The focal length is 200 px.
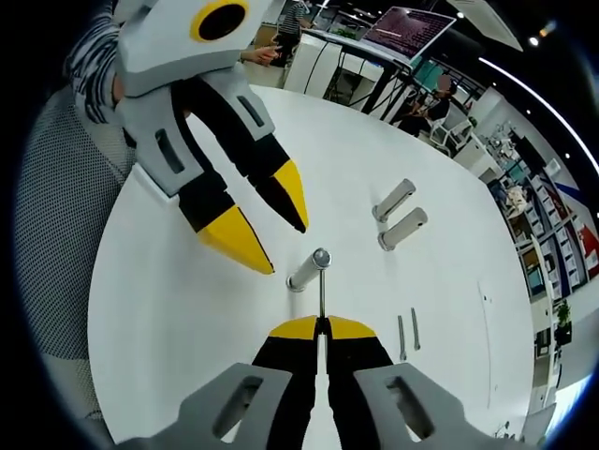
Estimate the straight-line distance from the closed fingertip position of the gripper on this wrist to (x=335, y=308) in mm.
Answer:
53

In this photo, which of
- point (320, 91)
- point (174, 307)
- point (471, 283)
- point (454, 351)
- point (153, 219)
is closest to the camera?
point (174, 307)

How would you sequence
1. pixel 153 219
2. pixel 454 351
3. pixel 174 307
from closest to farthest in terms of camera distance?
1. pixel 174 307
2. pixel 153 219
3. pixel 454 351

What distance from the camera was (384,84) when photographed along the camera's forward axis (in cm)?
55.1

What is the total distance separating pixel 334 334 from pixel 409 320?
0.506ft

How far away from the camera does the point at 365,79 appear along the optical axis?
1.527 m

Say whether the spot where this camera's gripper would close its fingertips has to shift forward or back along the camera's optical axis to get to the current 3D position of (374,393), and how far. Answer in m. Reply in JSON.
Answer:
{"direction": "back", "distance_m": 0.083}

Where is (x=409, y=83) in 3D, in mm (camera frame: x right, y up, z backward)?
(842, 1244, -1200)

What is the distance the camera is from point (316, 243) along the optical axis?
0.203m

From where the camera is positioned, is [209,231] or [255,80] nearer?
[209,231]

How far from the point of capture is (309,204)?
22.5 centimetres

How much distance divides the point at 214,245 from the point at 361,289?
0.152 metres

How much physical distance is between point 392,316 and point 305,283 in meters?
0.111

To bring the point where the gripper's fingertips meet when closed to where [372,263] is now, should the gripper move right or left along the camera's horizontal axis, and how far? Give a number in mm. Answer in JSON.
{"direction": "right", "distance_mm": 64}

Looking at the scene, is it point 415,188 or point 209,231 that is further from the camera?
point 415,188

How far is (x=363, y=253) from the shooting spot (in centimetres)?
21.6

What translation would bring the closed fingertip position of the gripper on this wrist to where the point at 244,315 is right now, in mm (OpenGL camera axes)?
(-58, -8, -20)

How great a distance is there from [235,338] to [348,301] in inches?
4.31

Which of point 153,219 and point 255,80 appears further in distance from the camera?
point 255,80

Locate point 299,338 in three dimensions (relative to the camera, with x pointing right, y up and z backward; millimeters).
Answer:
(-5, -50, -80)

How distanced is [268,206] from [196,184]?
0.403 ft

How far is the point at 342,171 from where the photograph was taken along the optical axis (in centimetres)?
27.7

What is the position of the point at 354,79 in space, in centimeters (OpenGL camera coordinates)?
(49.8, 172.7, -176.7)

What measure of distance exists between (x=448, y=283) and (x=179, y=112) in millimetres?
358

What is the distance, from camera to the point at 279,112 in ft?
1.028

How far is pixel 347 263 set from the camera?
202 mm

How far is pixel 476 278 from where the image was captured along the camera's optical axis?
10.98 inches
